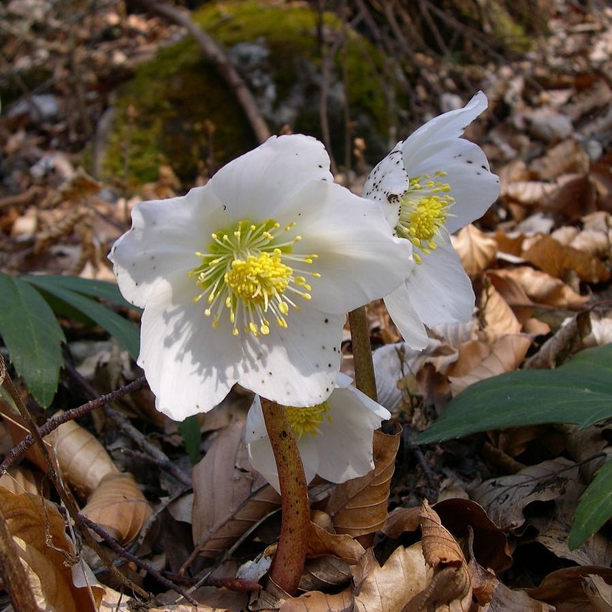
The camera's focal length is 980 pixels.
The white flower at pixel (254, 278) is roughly 0.068 meters across.
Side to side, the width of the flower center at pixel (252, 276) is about 0.029 meters.
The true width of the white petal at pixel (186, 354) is 0.033 meters.
